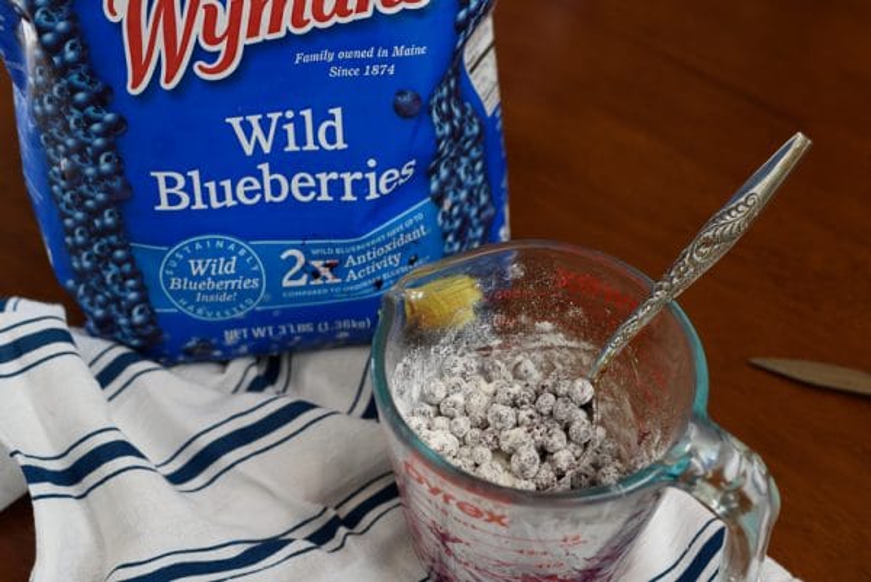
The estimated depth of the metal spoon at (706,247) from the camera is 60.9 centimeters.
